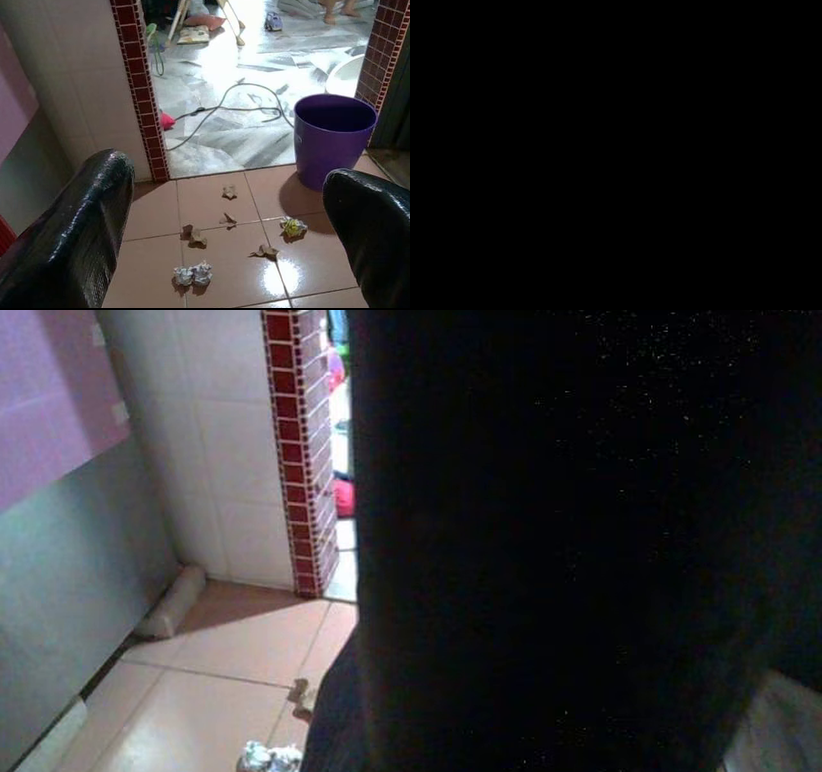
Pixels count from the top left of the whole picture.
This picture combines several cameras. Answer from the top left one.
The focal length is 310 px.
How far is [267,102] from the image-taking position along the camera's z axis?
1.60 m

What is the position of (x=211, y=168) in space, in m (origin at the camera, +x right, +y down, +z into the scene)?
(0.024, 0.061, 1.258)

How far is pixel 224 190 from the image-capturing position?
116.8 cm

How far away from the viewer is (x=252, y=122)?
1.47m

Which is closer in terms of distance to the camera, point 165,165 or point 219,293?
point 219,293

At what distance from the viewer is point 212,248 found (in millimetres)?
973

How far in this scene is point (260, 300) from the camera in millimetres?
839

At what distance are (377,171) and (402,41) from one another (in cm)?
46.5

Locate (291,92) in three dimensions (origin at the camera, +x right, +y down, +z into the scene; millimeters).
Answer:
(461, -328, 1653)

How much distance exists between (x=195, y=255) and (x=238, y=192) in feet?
1.00

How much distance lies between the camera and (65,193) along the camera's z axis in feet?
0.24

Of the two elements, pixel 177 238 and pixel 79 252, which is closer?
pixel 79 252

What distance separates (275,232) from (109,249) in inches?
38.95

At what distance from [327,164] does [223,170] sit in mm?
402

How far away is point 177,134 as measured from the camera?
4.738 feet

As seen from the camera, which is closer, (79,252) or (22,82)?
(79,252)

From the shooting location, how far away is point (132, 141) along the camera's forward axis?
1.13m
